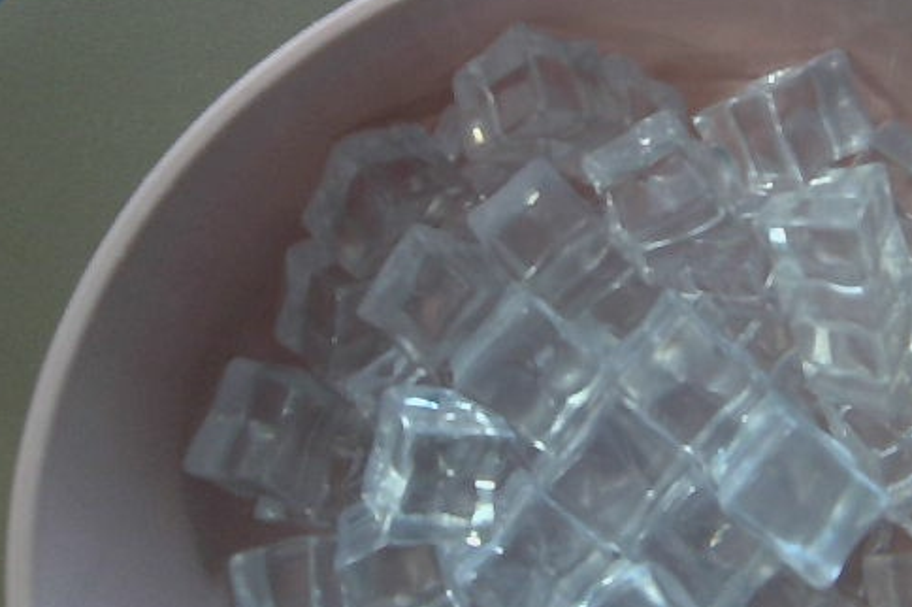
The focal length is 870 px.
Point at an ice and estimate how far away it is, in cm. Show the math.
Location: (438, 466)
Edge pixels: (422, 540), (457, 395)
Size in the image = √((457 − 422)² + (540 − 395)²) = 149 px
Actual size ≈ 2.9 cm
Depth = focal length × actual size / size in the image = 870 × 2.9 / 149 = 16.9 cm
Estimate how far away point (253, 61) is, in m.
0.221
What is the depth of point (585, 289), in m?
0.172
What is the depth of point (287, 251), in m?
0.180
